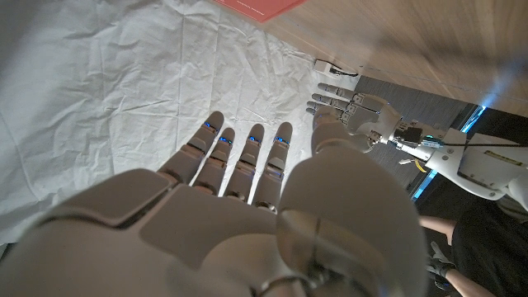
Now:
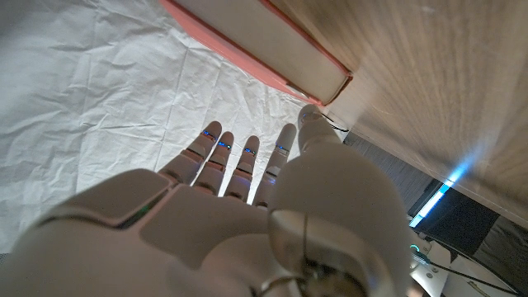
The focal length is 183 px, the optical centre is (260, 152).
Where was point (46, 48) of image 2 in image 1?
[61, 39]
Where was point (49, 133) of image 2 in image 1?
[81, 122]
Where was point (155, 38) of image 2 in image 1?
[151, 10]
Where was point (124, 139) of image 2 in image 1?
[144, 119]
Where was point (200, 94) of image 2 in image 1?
[204, 62]
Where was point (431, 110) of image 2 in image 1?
out of view
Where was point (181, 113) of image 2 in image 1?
[189, 85]
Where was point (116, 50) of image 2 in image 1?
[120, 30]
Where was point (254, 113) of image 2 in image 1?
[259, 74]
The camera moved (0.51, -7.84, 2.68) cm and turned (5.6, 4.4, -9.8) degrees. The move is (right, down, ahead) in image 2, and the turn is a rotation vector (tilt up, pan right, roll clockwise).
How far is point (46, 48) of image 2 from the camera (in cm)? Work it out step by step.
In image 1: (61, 39)
Lens distortion: small, but non-square pixels can throw off triangulation
Depth ≈ 40.8 cm
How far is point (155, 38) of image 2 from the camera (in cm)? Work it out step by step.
In image 1: (151, 10)
Lens distortion: small, but non-square pixels can throw off triangulation
Depth ≈ 49.5 cm
